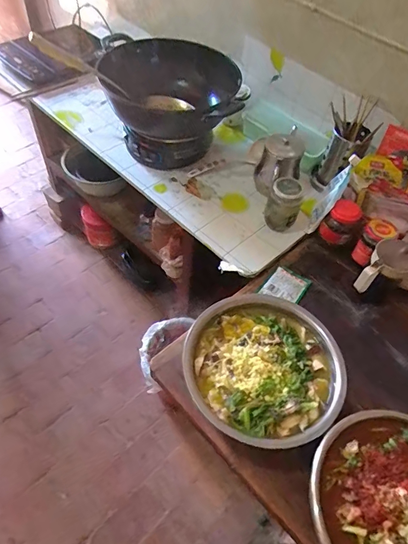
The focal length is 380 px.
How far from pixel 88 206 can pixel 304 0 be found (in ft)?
3.526

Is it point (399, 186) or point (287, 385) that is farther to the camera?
point (399, 186)

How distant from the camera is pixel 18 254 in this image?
1.763 meters

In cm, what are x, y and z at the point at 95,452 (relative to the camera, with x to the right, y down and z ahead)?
(-37.3, 62.2, 129.3)

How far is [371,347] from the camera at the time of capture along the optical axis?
0.815m

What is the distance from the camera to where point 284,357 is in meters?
0.679

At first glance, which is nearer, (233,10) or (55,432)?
(233,10)

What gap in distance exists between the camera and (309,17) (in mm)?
988

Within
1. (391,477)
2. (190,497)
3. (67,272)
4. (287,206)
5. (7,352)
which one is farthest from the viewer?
(67,272)

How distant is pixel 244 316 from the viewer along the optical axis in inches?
28.86

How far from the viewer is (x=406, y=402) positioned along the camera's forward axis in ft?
2.437

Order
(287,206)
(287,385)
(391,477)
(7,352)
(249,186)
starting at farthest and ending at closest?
(7,352) → (249,186) → (287,206) → (287,385) → (391,477)

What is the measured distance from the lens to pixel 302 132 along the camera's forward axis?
3.438 ft

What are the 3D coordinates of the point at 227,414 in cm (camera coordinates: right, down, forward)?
(3.7, 23.1, 61.5)

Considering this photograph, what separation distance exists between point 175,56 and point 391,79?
1.909 ft

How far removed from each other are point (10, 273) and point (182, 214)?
107.3 centimetres

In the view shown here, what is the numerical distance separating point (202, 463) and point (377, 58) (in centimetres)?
129.0

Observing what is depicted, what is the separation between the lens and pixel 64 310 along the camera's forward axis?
159.9cm

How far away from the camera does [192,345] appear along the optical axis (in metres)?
0.689

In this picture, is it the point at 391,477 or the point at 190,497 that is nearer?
the point at 391,477

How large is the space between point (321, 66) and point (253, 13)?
0.875 ft

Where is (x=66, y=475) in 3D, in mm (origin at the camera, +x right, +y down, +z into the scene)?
(-459, 677, 1251)

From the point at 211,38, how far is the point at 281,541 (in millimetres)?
1594
